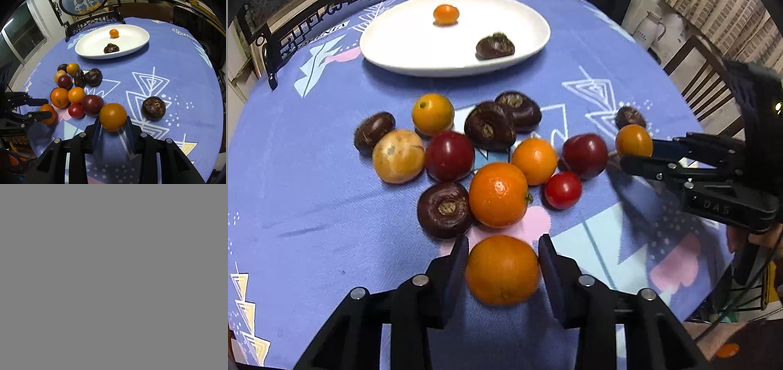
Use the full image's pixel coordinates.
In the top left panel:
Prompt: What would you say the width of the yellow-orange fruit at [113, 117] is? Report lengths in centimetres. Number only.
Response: 3.5

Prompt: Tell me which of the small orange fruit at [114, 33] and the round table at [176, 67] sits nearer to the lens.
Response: round table

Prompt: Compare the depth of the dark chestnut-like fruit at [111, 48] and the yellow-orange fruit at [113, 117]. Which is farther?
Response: dark chestnut-like fruit

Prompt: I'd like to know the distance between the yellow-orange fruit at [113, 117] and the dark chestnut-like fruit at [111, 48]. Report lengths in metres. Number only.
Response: 0.175

